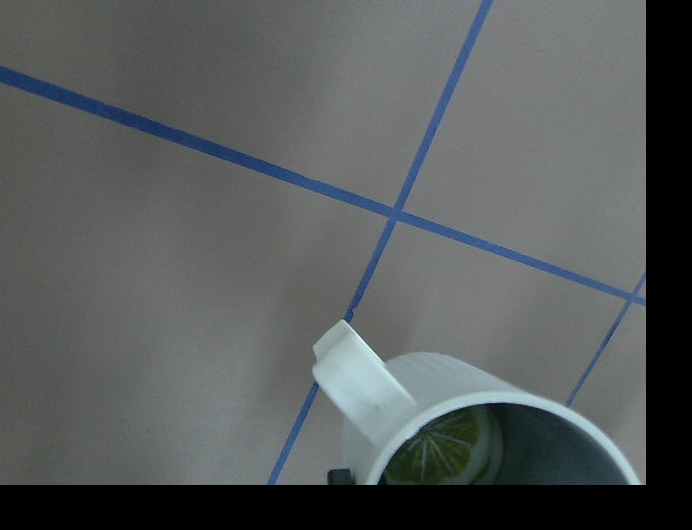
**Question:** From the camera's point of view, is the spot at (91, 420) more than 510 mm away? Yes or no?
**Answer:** no

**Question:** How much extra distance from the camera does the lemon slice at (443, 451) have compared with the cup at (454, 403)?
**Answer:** 33 mm

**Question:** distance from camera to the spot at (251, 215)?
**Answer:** 388 mm

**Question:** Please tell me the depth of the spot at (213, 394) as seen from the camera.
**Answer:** 437 mm

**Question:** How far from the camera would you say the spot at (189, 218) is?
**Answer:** 370 mm

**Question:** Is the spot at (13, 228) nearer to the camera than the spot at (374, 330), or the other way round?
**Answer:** the spot at (13, 228)

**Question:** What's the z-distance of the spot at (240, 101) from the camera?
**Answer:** 352 mm

